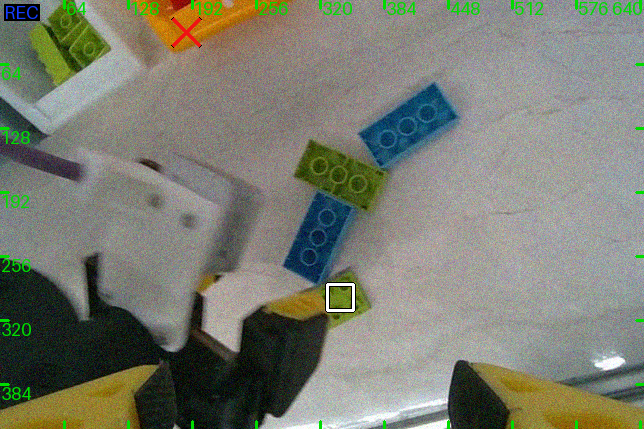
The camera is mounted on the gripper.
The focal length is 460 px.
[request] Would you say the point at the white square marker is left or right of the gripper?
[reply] right
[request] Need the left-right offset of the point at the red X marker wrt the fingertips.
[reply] 97 mm to the left
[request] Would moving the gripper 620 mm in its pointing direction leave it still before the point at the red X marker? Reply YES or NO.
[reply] NO
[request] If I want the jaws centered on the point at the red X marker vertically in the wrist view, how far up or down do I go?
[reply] 42 mm up
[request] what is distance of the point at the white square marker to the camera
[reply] 343 mm
